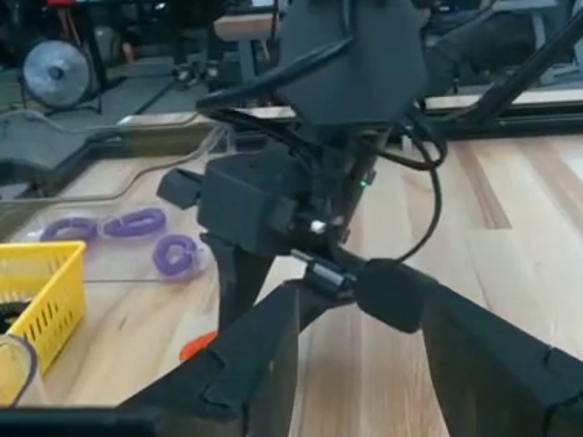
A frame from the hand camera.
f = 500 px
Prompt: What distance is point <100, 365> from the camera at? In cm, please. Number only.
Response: 33.9

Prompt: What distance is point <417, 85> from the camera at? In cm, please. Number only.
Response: 21.9

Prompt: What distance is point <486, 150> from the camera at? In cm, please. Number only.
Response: 58.2

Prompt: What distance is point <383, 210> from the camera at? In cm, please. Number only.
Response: 48.0

